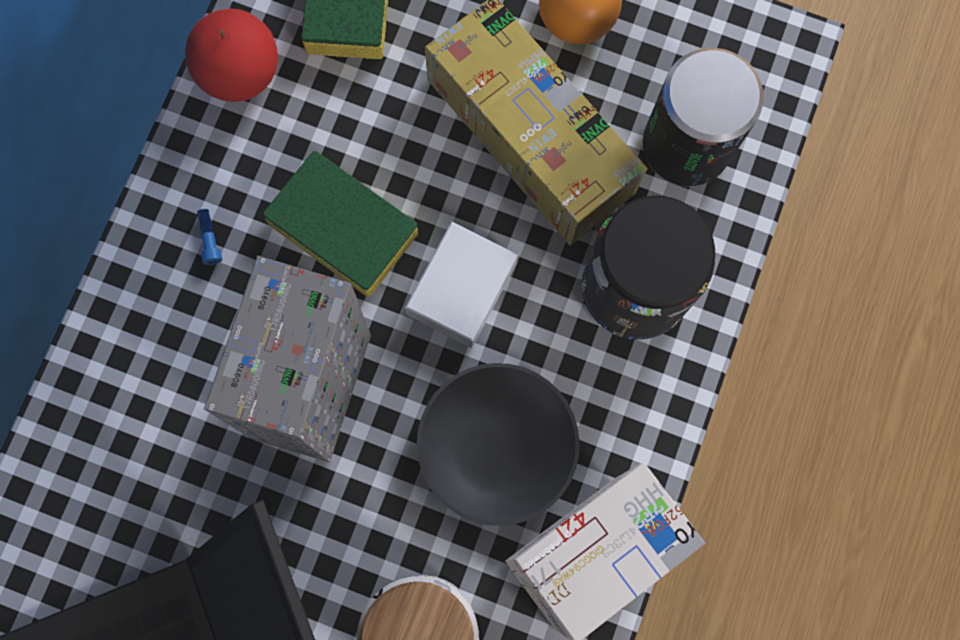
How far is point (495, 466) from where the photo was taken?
91.1 centimetres

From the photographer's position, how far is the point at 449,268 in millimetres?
915

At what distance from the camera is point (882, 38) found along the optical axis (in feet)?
5.663

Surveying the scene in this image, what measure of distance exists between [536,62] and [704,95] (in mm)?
136

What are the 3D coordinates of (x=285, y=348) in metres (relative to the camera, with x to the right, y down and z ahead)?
(-0.124, 0.018, 0.754)

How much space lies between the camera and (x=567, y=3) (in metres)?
0.934

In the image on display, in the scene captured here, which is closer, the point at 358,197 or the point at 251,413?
the point at 251,413

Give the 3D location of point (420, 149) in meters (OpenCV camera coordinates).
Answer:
(-0.049, -0.140, 0.968)

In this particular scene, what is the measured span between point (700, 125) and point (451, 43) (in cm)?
20.5

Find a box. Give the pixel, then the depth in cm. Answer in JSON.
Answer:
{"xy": [605, 553], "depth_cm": 73.7}

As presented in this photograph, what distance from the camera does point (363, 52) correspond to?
0.971 metres

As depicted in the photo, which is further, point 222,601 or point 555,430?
point 555,430

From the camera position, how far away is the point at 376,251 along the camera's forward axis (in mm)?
920

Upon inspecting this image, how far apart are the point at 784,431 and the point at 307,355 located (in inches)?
39.68

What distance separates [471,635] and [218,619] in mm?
206

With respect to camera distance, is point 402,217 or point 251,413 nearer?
point 251,413

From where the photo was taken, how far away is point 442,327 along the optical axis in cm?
91.1

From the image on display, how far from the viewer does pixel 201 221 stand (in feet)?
3.084
